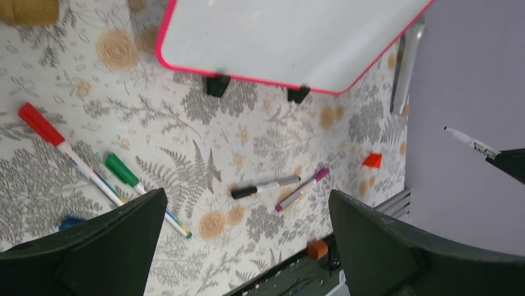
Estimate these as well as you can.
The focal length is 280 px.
to reach the marker seen at (324,172) do the jaws go right? Write 1 for yes and 0 for no.
1
What's the sideways correction so the jaws line up with the blank whiteboard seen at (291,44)?
right by 0.054 m
